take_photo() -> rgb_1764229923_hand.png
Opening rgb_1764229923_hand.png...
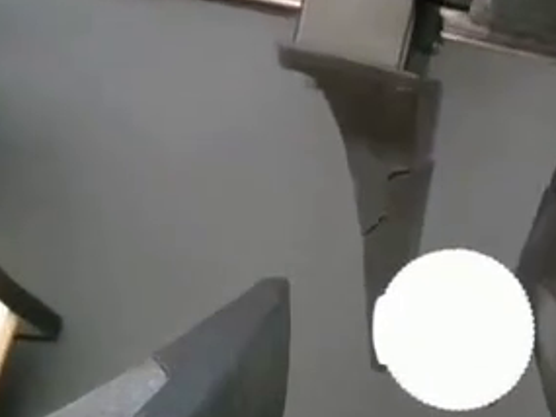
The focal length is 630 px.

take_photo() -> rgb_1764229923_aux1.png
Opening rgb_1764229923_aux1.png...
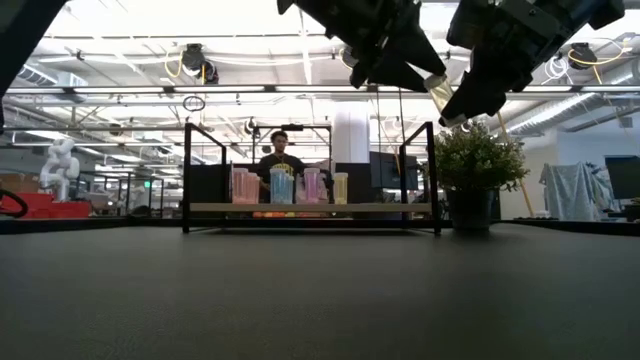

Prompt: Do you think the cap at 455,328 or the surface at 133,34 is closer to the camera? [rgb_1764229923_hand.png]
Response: the cap at 455,328

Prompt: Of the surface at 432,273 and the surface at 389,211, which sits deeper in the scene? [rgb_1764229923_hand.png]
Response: the surface at 389,211

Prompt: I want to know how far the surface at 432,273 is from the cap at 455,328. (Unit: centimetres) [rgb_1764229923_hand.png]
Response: 1.1cm

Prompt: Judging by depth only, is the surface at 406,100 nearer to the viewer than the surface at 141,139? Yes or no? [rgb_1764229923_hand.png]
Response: yes

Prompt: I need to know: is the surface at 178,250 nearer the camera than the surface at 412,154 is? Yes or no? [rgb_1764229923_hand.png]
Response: no

